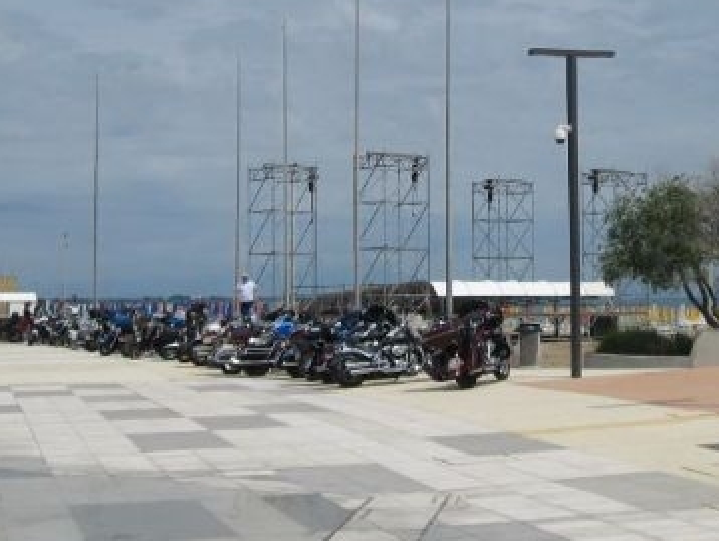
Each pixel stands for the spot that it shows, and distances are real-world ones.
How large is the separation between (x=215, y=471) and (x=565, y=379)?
10377 millimetres

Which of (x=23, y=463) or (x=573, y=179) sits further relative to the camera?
(x=573, y=179)

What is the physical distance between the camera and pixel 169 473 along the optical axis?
12982 millimetres

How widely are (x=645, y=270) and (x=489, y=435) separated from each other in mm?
27342

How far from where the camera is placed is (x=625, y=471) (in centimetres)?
1206

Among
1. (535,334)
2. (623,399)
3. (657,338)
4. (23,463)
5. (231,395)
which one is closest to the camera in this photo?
(23,463)

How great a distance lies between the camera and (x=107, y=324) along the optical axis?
3885 cm

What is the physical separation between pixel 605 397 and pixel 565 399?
511mm

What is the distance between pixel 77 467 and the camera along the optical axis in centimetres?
1355

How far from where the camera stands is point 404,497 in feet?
36.9

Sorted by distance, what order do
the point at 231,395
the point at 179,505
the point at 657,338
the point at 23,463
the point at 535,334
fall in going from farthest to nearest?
the point at 657,338 → the point at 535,334 → the point at 231,395 → the point at 23,463 → the point at 179,505

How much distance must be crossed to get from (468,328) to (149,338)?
51.1 ft

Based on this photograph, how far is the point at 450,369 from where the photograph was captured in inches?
840

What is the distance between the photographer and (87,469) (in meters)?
13.4

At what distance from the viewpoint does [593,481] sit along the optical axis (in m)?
11.6

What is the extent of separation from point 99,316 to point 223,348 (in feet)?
44.4

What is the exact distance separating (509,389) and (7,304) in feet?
189

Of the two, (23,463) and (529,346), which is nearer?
(23,463)

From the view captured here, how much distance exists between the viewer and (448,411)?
1797 centimetres

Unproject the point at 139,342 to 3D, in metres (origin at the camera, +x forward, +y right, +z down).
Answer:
(35.78, -5.14, 1.69)

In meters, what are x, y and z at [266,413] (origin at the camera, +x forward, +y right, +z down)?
(18.69, -1.14, 1.75)

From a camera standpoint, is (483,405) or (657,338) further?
(657,338)

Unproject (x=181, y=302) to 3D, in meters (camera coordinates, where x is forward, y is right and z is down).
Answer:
(41.91, -4.88, 0.88)
